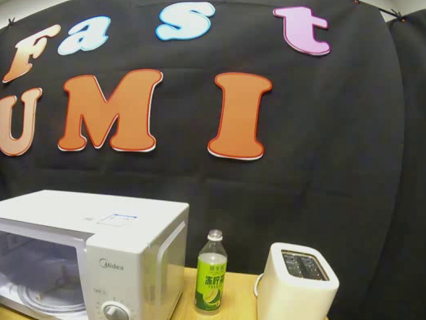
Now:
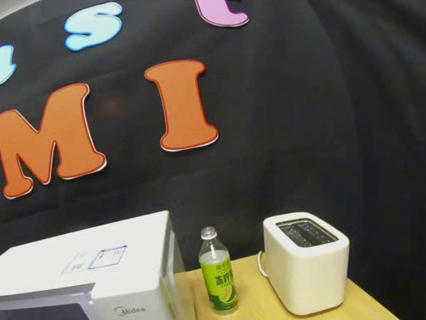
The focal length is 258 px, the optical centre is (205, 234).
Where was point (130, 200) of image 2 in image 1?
[162, 186]
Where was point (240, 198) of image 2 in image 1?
[260, 219]
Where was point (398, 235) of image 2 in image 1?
[397, 297]
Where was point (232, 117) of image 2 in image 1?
[281, 142]
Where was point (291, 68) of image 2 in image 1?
[353, 110]
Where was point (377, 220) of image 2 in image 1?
[383, 278]
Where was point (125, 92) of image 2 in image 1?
[192, 90]
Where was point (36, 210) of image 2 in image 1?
[79, 167]
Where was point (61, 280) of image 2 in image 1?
[69, 224]
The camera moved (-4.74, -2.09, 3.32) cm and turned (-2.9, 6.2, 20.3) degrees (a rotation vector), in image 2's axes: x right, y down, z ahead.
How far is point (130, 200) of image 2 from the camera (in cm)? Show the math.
In image 1: (162, 186)
Lens distortion: too large to triangulate
Estimated depth: about 66.0 cm
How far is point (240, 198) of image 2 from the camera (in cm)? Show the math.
In image 1: (260, 219)
Lens distortion: too large to triangulate
Estimated depth: about 69.7 cm
